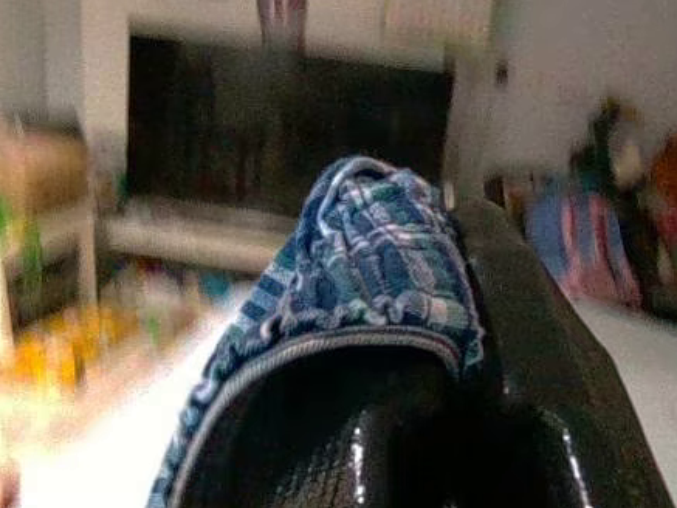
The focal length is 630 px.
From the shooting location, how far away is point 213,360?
0.224 ft

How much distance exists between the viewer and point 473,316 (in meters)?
0.065

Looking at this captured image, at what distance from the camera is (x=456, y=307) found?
0.214 feet

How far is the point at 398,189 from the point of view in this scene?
0.283ft

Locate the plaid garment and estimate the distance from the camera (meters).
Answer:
(369,228), 0.079 meters

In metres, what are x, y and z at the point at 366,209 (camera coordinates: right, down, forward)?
(0.004, -0.006, 0.084)

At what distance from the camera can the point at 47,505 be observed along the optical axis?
20.52 inches

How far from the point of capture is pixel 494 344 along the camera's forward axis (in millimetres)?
62

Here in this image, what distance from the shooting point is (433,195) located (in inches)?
3.59

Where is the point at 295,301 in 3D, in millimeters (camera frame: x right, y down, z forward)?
(-4, 5, 67)

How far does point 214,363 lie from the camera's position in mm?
68
